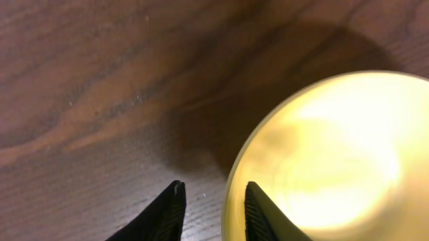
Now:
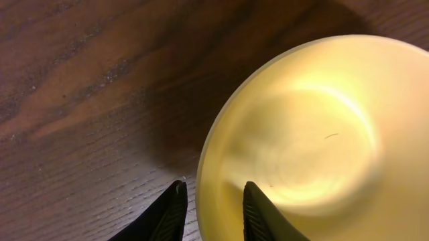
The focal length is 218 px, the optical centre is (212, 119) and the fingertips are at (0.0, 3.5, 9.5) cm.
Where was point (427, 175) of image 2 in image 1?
out of view
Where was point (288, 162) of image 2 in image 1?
[307, 185]
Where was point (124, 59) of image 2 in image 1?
[153, 81]
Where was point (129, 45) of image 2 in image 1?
[158, 67]
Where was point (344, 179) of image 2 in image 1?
[362, 206]
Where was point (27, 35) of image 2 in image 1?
[68, 56]
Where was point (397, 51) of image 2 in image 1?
[417, 87]
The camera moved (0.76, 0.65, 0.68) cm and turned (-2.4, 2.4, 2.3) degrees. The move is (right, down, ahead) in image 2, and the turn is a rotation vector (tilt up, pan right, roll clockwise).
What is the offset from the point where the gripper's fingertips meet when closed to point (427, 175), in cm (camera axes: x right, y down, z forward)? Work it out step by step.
Same point in image 1: out of view, so can't triangulate
Depth ≈ 10.0 cm
Right of the camera = (x - centre x) × depth / focal length = (427 - 212) × 10.0 / 218 = 9.9 cm
Down from the camera = (y - centre y) × depth / focal length = (175 - 119) × 10.0 / 218 = 2.6 cm
Offset = (right, down, depth) - fingertips = (9.9, 2.6, 10.0) - (0.0, 3.5, 9.5) = (9.9, -0.9, 0.5) cm
Between the fingers? no
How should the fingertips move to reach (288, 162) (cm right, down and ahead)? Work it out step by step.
Same point in image 1: (307, 185)
Lens distortion: small
Corrected for the turn = (307, 185) rotated by (2.4, -2.4, -2.3) degrees = (298, 171)
Disparity in x = 298 - 288 = 10 px
Pixels from centre = 298 - 212 = 86 px
Depth = (focal length × move right - pixels from centre × move ahead) / disparity = (218 × 0.76 - 86 × 0.68) / 10 = (165.68 - 58.48) / 10 = 107.2 / 10 = 10.7 cm
Right of the camera = (x - centre x) × depth / focal length = (288 - 212) × 10.7 / 218 = 3.7 cm
Down from the camera = (y - centre y) × depth / focal length = (162 - 119) × 10.7 / 218 = 2.1 cm
Offset = (right, down, depth) - fingertips = (3.7, 2.1, 10.7) - (0.0, 3.5, 9.5) = (3.7, -1.4, 1.2) cm
Between the fingers? no
